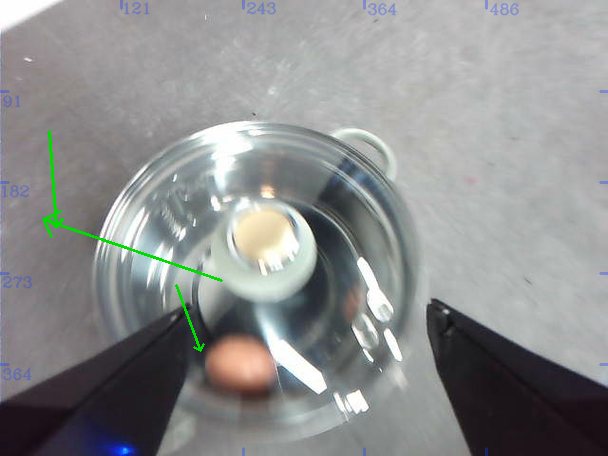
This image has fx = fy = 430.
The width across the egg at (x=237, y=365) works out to 5.4 centimeters.
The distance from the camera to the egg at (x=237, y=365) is 33.5 centimeters.
